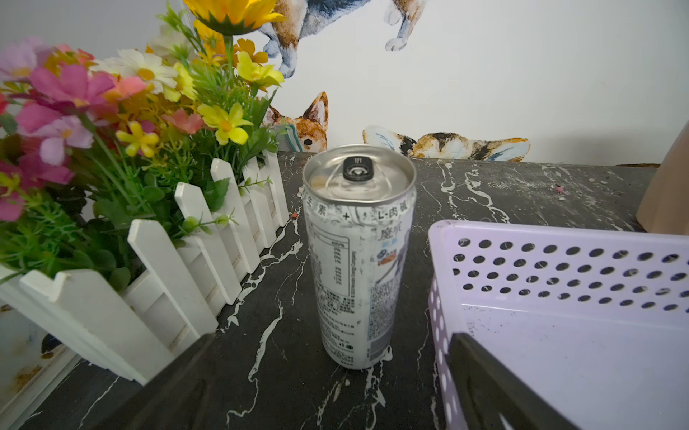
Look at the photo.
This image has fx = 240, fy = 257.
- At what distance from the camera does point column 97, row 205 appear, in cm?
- 14.0cm
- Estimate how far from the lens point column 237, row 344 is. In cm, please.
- 20.1cm
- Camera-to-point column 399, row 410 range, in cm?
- 16.2cm
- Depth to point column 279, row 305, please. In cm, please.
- 22.6cm
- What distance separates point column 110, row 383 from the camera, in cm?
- 18.1cm
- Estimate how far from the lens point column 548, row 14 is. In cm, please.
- 33.1cm
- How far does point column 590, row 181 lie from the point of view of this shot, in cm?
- 36.0cm
